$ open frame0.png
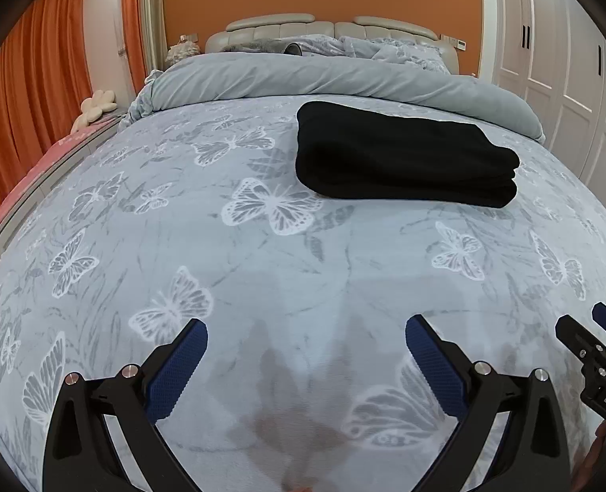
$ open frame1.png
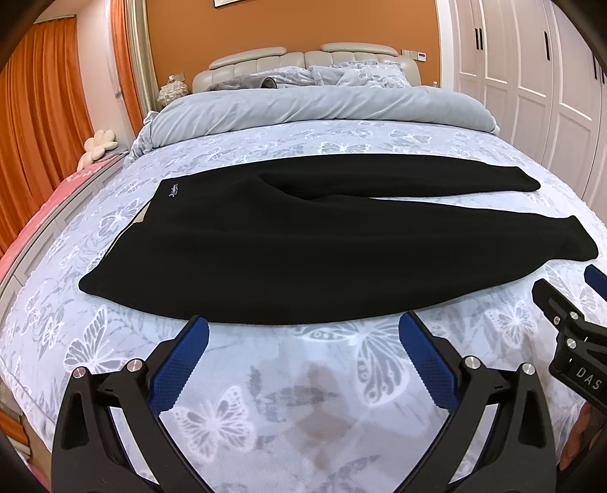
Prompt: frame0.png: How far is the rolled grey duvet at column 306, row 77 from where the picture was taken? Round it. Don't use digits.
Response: seventy centimetres

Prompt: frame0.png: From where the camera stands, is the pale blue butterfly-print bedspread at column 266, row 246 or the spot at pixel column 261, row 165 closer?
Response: the pale blue butterfly-print bedspread at column 266, row 246

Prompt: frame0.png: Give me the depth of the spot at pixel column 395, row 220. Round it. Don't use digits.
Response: twenty-three centimetres

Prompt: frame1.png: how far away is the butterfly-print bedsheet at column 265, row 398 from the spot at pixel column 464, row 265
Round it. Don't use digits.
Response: twenty-four centimetres

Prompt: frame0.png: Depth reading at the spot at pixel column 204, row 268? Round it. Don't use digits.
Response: twenty centimetres

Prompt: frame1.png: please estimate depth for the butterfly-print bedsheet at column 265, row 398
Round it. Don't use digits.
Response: fifteen centimetres

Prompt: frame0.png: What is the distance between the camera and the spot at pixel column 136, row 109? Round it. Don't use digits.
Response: seventy-five centimetres

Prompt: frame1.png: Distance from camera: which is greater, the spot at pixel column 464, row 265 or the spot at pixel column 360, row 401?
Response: the spot at pixel column 464, row 265

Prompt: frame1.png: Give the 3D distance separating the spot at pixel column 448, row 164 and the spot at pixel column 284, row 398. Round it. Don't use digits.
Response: fifty centimetres

